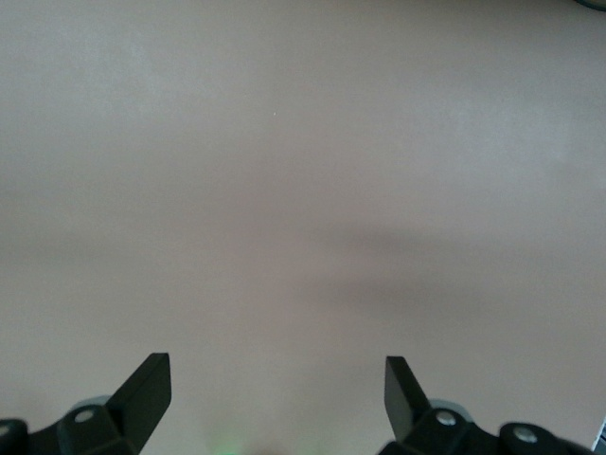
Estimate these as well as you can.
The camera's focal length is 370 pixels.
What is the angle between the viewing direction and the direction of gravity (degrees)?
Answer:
15 degrees
